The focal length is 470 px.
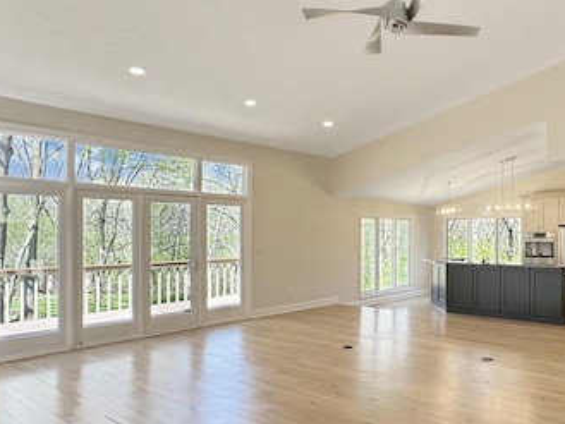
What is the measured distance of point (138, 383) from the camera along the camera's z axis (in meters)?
4.84

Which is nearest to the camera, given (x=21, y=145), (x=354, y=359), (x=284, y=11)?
(x=284, y=11)

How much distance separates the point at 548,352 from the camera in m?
5.15

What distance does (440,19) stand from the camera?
15.5 ft

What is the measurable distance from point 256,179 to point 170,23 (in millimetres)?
4159

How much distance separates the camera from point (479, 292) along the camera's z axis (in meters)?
8.16

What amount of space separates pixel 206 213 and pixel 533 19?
17.7 ft

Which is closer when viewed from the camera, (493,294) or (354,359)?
(354,359)

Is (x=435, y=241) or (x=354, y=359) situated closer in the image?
(x=354, y=359)

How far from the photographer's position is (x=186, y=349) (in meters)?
6.30

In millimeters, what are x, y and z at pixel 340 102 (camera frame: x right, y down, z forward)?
(865, -1488, 6743)

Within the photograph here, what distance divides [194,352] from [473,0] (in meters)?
4.99

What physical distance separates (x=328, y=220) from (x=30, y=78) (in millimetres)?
5562

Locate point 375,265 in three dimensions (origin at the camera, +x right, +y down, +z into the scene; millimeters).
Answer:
(2266, 1297, 11081)

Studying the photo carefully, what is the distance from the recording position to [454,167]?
28.1 ft

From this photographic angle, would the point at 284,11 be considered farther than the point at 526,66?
No

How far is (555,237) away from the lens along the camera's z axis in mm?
9094

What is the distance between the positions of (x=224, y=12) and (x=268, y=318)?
5.26 m

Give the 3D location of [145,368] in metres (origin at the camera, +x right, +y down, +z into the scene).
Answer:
(-1.46, 1.75, 5.44)

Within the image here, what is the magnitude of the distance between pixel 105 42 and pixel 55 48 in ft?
1.63

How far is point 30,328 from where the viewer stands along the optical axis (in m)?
6.37

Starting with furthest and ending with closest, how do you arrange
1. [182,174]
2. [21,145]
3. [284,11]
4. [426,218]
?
[426,218] > [182,174] > [21,145] > [284,11]

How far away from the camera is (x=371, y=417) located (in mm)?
3518
